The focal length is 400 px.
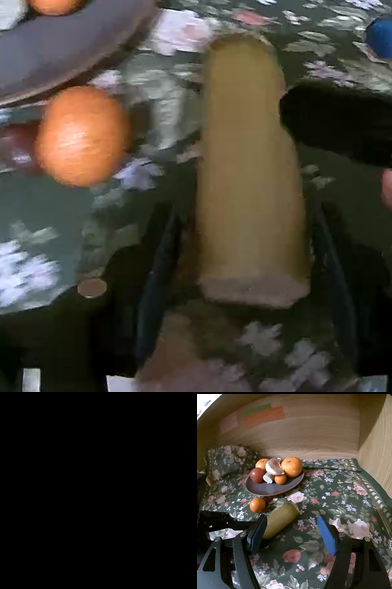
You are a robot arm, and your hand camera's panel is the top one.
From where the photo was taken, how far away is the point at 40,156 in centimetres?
13.6

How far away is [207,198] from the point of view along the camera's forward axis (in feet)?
0.397

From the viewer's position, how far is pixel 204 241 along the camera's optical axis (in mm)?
117

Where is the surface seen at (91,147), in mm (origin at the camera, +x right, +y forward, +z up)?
(-36, 132, 16)

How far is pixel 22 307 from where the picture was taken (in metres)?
0.128

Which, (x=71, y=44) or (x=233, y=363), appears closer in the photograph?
(x=233, y=363)

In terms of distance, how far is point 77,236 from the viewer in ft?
0.472

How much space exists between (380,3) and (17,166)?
0.254 m

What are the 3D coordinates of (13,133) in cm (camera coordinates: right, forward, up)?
(-7.5, 14.9, 2.2)

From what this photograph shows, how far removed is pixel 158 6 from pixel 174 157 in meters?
0.109

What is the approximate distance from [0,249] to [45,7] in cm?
12.8

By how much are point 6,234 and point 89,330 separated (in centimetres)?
8.5

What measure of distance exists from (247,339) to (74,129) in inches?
3.58

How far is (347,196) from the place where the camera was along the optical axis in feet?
0.516

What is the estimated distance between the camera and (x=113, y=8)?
0.199m

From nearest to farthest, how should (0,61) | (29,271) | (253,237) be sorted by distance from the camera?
(253,237) → (29,271) → (0,61)

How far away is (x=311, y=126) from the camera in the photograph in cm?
10.2

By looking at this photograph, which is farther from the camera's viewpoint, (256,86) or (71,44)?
(71,44)

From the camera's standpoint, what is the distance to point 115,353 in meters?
0.072

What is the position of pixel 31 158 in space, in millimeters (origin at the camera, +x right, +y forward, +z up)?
(-66, 149, 12)

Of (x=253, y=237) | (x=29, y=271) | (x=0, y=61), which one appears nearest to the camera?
(x=253, y=237)

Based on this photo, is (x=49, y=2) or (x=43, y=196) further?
(x=49, y=2)

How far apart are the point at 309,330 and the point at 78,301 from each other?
8.2 centimetres
